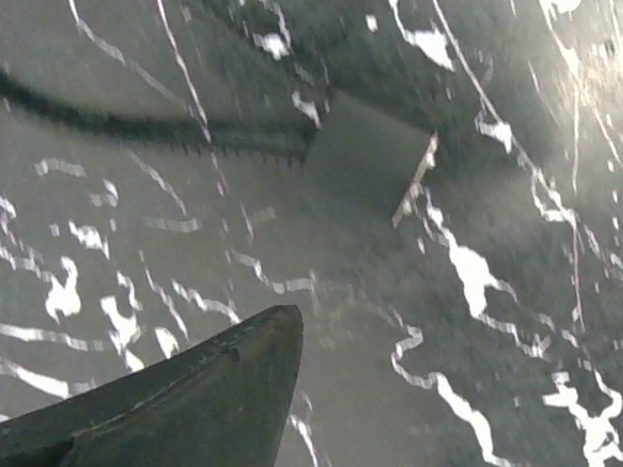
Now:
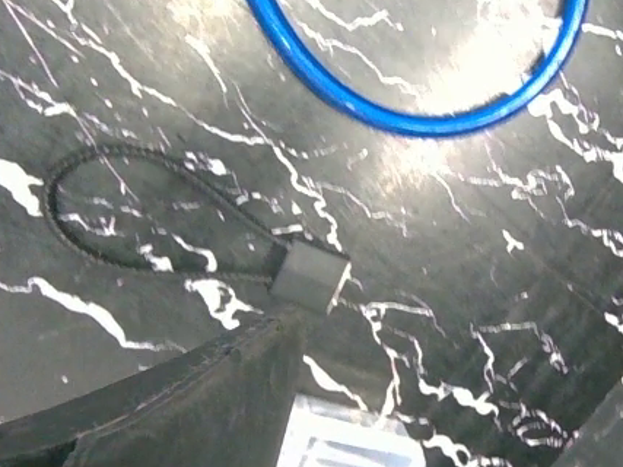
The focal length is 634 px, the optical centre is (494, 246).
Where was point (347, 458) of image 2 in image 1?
out of view
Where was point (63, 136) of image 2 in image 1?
[549, 245]
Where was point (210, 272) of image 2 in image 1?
[609, 416]
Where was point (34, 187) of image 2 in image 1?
[490, 289]
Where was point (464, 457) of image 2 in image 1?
out of view
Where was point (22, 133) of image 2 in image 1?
[510, 230]
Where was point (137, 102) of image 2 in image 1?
out of view
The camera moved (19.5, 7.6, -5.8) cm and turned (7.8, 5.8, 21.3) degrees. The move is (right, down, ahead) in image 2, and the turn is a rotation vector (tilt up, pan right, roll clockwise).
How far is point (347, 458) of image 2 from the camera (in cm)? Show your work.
In image 1: out of view, so can't triangulate
Estimated depth ≈ 33.1 cm
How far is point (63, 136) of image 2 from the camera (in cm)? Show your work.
In image 1: (549, 245)
Lens distortion: too large to triangulate
Estimated depth ≈ 28.0 cm
